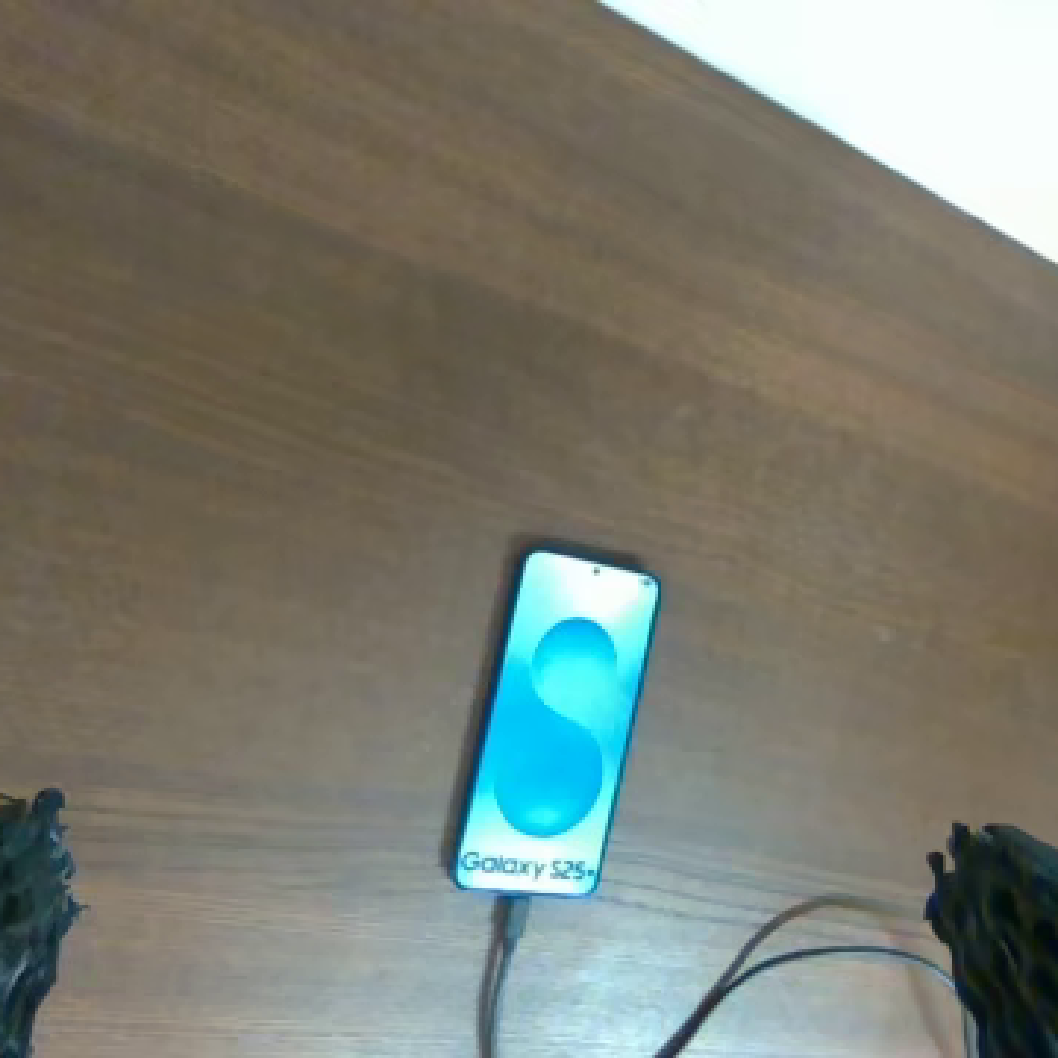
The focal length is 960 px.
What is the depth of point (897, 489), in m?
0.54
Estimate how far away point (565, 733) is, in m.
0.44
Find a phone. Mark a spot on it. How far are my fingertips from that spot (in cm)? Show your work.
Where the fingertips would meet: at (513, 869), depth ≈ 9.5 cm
Phone: at (583, 621), depth ≈ 44.6 cm
Ahead = object depth - fingertip depth = 44.6 - 9.5 = 35.1 cm
Right of the fingertips ≈ 2.9 cm
Down from the fingertips ≈ 0.8 cm
Straight-line distance = √(ahead² + right² + down²) = √(35.1² + 2.9² + 0.8²) = 35.2 cm
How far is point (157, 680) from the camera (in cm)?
37.8
